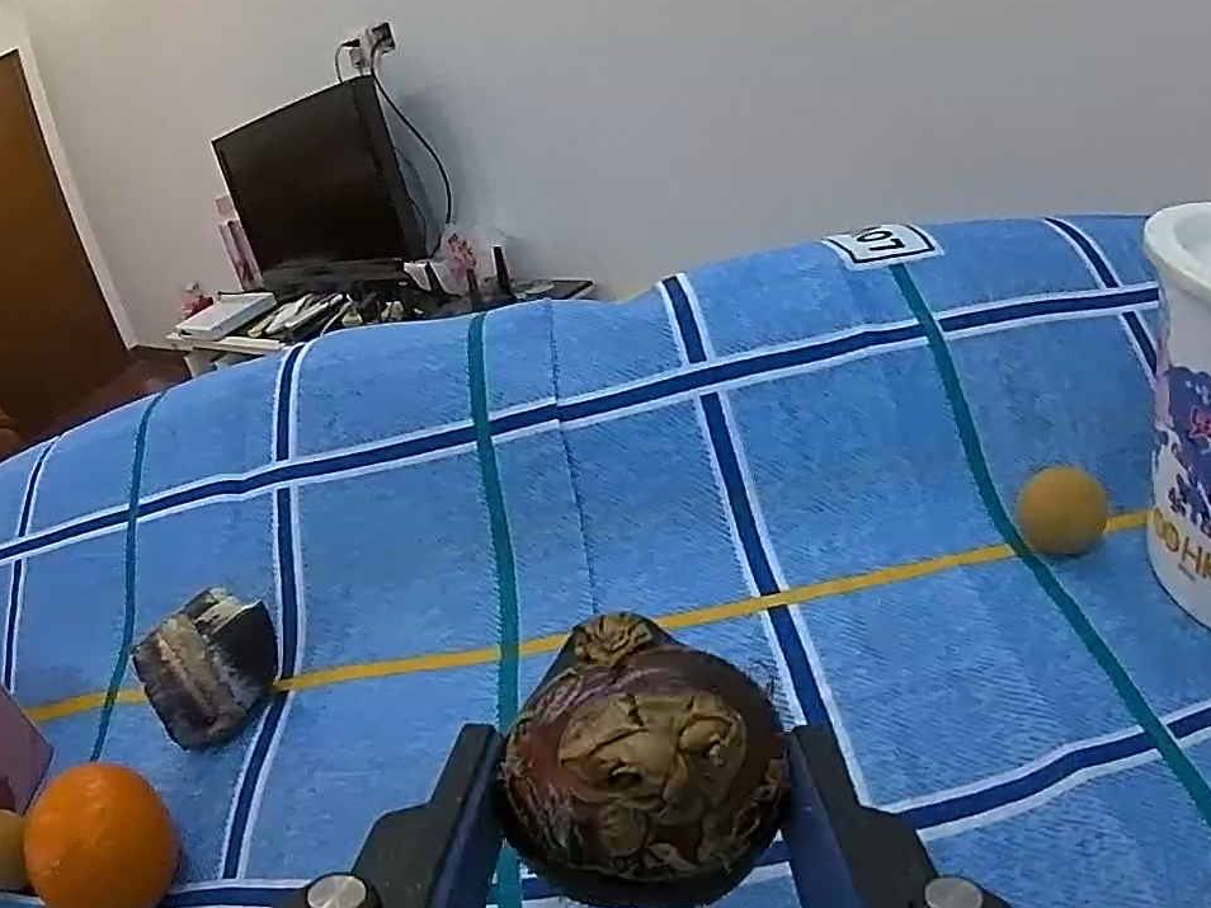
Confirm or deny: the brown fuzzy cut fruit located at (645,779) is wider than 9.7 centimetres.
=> No.
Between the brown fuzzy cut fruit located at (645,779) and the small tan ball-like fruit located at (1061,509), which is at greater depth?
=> The small tan ball-like fruit.
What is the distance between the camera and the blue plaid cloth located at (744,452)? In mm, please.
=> 241 millimetres.
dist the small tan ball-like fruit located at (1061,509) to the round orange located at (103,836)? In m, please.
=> 0.275 metres.
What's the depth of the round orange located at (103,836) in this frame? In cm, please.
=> 15.5 centimetres.
